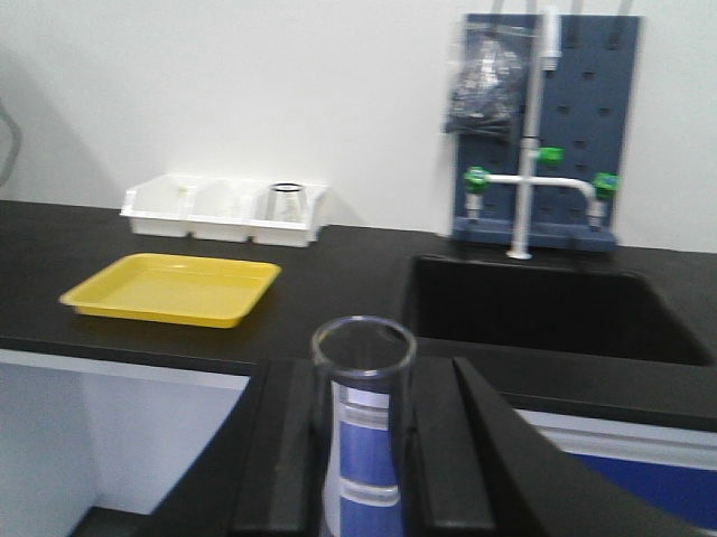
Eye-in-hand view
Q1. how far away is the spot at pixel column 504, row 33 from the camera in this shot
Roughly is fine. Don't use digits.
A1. one hundred twenty-six centimetres

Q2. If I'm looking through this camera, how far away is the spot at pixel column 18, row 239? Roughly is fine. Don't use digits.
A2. one hundred thirty-three centimetres

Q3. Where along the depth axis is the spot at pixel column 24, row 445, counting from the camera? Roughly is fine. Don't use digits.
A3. one hundred nineteen centimetres

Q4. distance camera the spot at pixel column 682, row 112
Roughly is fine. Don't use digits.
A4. one hundred twenty-nine centimetres

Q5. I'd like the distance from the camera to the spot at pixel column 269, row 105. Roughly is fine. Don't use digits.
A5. one hundred forty-four centimetres

